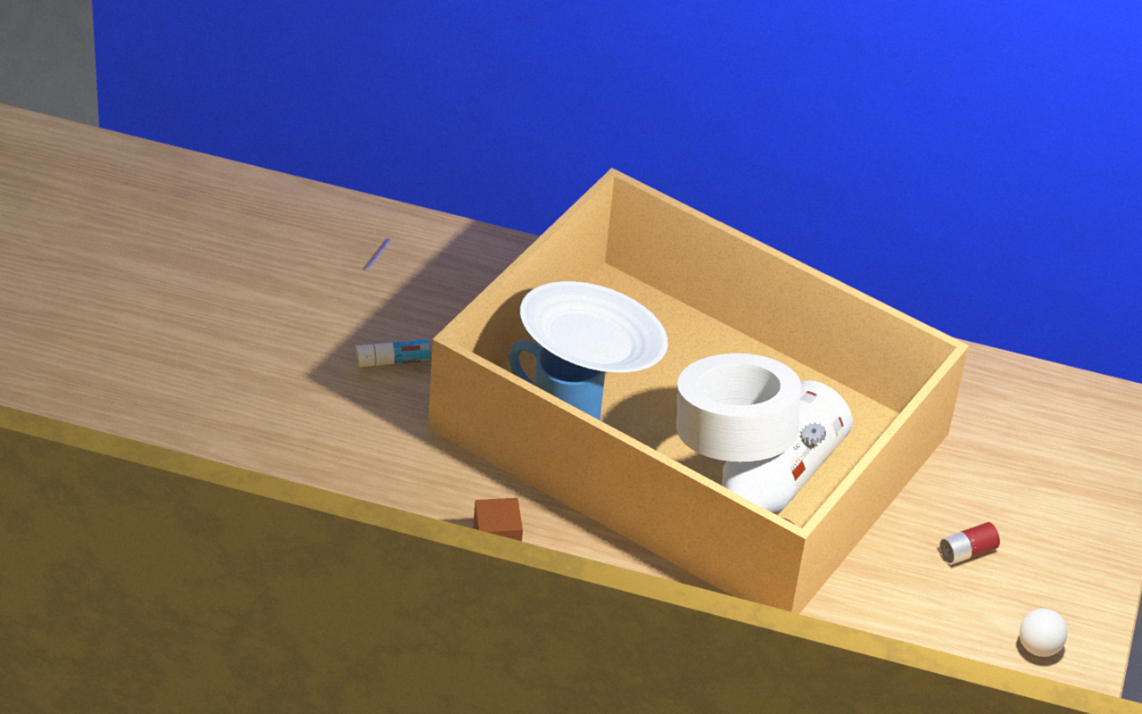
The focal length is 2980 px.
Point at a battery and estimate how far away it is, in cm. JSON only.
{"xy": [393, 352], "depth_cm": 286.7}
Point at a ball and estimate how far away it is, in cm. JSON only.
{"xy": [1043, 632], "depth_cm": 265.1}
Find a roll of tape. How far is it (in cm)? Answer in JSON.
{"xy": [738, 407], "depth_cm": 269.1}
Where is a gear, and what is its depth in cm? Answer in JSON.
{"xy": [814, 433], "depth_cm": 274.8}
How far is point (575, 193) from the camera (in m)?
3.432
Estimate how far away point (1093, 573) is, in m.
2.755
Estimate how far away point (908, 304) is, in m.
3.407
